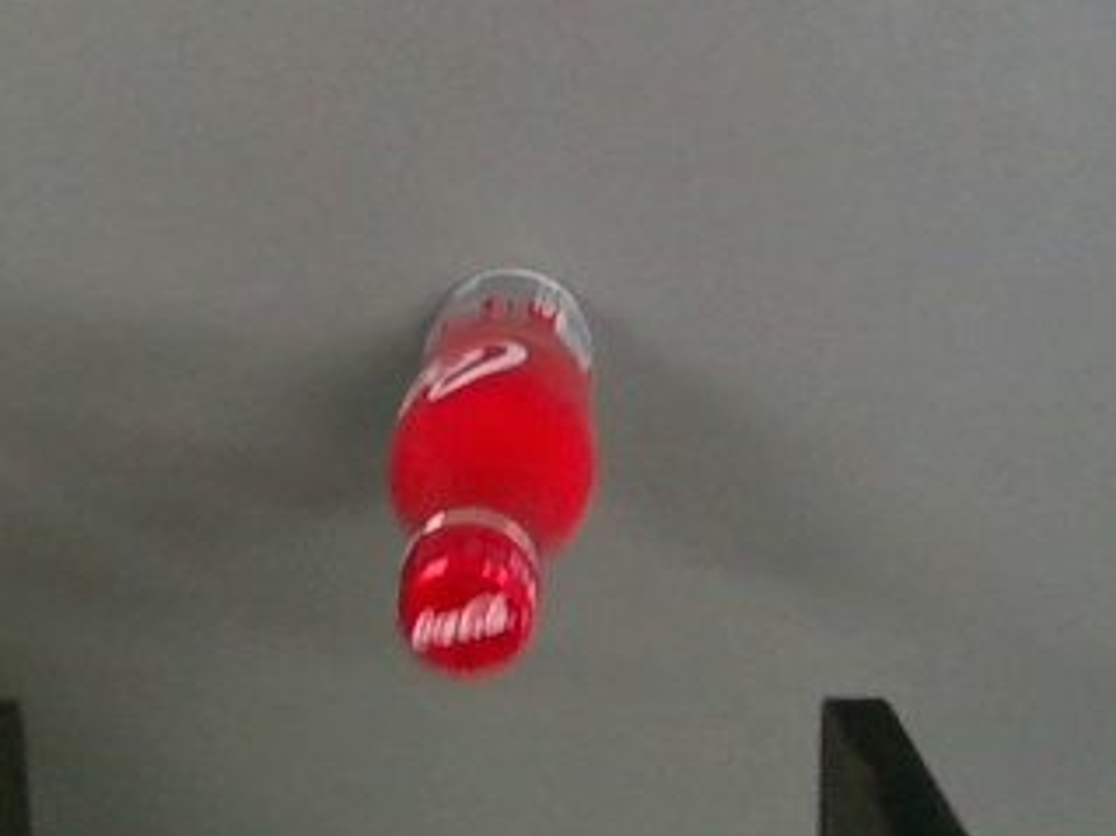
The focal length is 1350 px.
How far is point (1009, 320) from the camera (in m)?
0.433
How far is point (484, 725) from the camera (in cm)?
47.7
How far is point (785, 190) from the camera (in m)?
0.428
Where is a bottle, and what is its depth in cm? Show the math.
Pixel: (495, 418)
Endpoints: (390, 472), (592, 472)
Size in pixels = 592 - 390 = 202 px
Actual size ≈ 5.0 cm
Depth = focal length * actual size / size in pixels = 1350 * 5.0 / 202 = 33.4 cm
